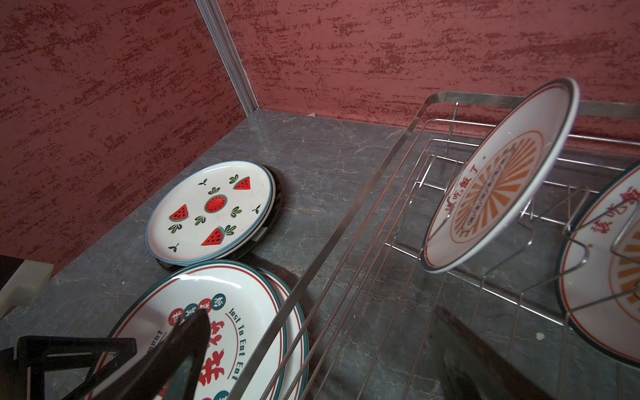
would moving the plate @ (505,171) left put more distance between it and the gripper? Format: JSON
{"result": false}
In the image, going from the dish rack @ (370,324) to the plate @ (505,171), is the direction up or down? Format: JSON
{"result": "up"}
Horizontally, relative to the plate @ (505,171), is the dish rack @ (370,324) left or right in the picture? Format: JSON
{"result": "left"}
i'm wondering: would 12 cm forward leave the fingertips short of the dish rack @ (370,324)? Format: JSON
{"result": false}
